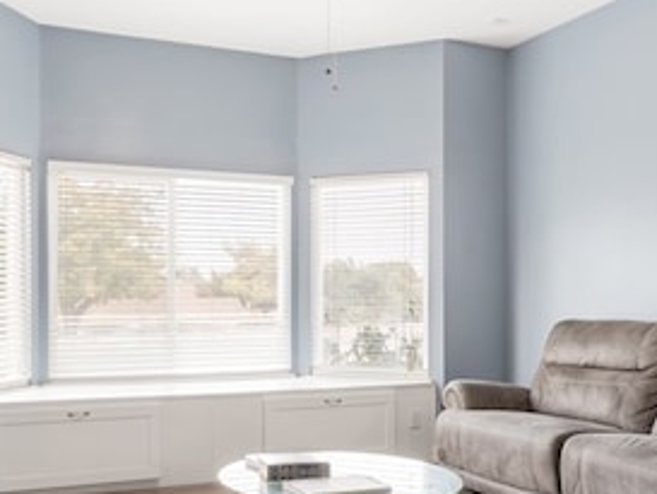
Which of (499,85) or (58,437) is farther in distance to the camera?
(499,85)

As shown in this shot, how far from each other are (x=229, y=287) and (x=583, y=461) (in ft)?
8.86

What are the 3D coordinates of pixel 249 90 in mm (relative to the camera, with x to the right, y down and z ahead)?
(-591, -1098, 5609)

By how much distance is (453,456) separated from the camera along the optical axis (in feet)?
14.8

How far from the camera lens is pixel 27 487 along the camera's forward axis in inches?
159

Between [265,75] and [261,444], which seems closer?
[261,444]

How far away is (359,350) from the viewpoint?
552cm

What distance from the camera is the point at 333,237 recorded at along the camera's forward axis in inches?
223

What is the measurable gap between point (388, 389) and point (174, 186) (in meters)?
2.01

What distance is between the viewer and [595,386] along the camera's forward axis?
443cm

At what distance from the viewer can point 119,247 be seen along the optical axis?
5036mm

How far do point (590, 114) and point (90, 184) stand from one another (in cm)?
327

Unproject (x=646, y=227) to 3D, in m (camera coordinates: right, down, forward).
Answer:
(1.87, -0.09, 4.81)

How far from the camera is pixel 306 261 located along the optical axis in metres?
5.62

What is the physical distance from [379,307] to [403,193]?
2.70 ft

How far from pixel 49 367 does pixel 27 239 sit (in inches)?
32.4

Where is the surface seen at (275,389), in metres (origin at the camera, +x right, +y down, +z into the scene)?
(-0.35, 0.93, 4.88)

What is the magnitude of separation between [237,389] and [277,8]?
2362mm

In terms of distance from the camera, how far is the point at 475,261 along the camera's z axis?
5.63m

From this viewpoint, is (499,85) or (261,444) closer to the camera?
(261,444)

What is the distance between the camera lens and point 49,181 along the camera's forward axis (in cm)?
482
